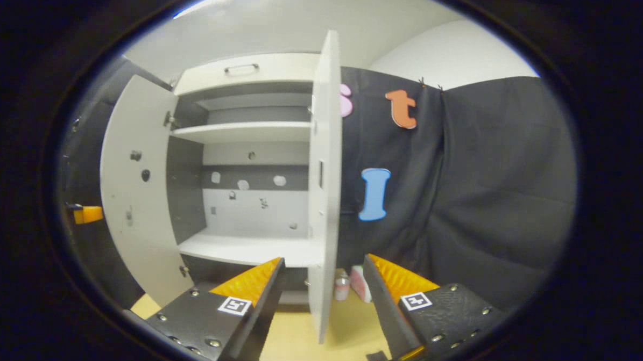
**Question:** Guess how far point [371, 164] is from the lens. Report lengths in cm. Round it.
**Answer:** 84cm

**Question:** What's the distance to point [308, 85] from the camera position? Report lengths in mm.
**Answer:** 449mm

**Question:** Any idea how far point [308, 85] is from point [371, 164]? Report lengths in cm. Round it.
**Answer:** 54cm

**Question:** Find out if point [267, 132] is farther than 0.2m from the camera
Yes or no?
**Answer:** yes

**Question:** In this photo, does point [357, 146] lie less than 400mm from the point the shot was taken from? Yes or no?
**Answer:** no

